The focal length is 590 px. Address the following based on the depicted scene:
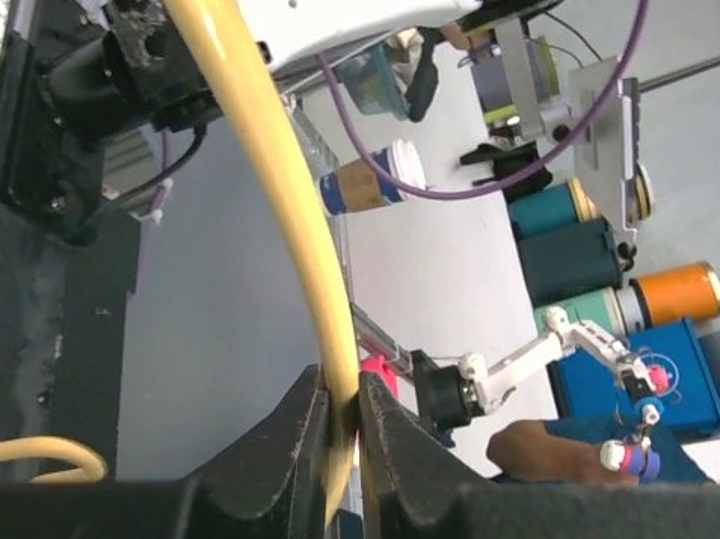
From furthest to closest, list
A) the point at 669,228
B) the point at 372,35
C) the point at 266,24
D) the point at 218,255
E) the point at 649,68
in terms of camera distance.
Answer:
the point at 649,68 → the point at 669,228 → the point at 218,255 → the point at 372,35 → the point at 266,24

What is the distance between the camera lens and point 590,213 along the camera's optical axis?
232.2 centimetres

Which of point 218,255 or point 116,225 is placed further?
point 218,255

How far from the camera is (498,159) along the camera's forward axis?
2556 mm

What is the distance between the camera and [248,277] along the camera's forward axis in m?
0.607

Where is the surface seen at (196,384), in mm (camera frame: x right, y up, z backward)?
(-133, -94, -476)

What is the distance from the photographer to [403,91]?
1.009 m

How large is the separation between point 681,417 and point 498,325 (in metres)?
0.663

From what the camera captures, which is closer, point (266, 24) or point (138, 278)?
point (266, 24)

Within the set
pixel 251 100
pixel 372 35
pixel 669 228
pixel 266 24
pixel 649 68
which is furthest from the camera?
pixel 649 68

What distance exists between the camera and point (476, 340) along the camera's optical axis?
2168mm

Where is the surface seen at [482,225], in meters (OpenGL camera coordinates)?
(0.478, 0.168, -2.348)

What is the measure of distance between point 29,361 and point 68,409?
38 millimetres

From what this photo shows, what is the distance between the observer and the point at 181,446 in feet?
1.428

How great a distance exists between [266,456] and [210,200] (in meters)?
0.522

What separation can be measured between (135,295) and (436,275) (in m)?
1.946

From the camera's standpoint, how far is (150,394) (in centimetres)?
41.9

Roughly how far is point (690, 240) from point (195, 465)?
2382 millimetres

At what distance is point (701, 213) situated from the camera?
236.6cm

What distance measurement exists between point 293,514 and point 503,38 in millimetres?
726

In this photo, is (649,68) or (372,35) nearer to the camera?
(372,35)

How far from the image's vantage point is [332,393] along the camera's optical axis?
12.5 centimetres

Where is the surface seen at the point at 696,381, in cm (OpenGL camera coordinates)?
(111.9, -37.3, -195.3)
